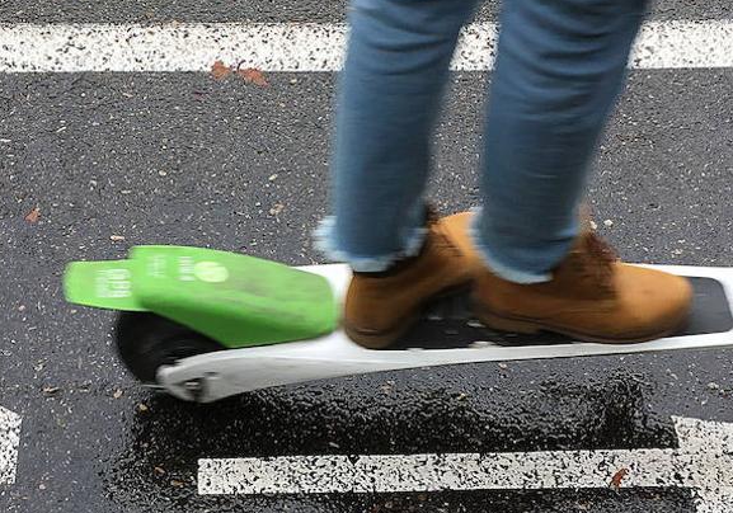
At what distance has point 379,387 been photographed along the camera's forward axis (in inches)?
102

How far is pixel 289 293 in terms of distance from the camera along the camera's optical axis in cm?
239

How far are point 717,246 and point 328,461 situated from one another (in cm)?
101

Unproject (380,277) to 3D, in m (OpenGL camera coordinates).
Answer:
(0.02, -0.04, -2.27)

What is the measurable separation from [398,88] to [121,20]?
5.14ft

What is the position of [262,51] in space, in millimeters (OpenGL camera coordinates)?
(-262, 513, -3275)

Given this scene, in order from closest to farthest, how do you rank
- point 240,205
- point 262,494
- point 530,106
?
point 530,106, point 262,494, point 240,205

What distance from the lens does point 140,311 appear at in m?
2.35

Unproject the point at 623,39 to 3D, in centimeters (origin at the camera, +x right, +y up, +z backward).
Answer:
(37, 31, -191)

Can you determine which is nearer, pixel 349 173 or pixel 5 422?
pixel 349 173

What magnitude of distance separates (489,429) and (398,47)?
89cm

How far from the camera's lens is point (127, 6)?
3.37 metres

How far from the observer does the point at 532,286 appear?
7.47ft

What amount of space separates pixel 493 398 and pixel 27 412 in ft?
3.01

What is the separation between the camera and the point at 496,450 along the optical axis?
98.5 inches

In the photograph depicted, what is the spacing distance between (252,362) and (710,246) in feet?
3.62

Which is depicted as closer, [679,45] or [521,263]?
[521,263]

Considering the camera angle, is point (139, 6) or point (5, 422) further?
point (139, 6)

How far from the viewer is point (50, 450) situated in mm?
2465

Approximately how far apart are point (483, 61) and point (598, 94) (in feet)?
4.44

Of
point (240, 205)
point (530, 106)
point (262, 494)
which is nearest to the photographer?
point (530, 106)

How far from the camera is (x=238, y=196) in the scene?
2.95 metres

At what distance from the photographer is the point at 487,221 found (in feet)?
7.15
